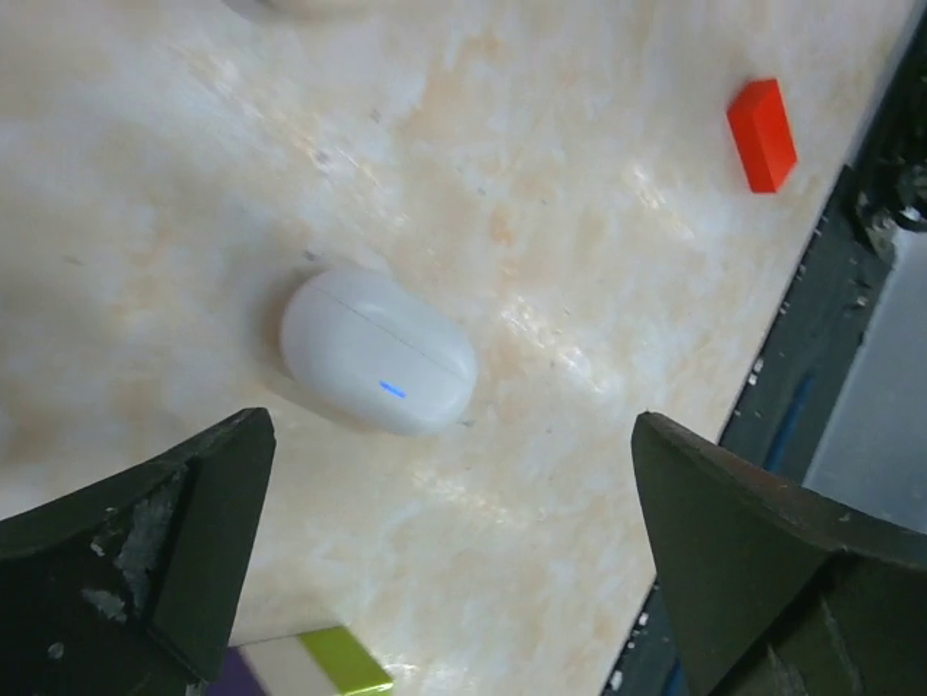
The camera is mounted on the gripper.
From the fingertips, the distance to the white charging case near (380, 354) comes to 3.8 centimeters.
